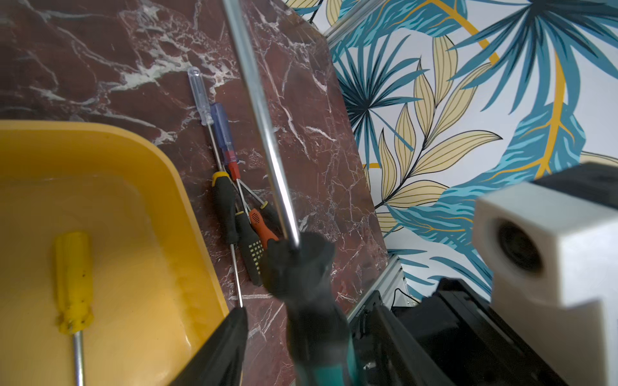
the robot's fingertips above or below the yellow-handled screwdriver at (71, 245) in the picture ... below
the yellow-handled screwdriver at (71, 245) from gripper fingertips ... 0.192 meters
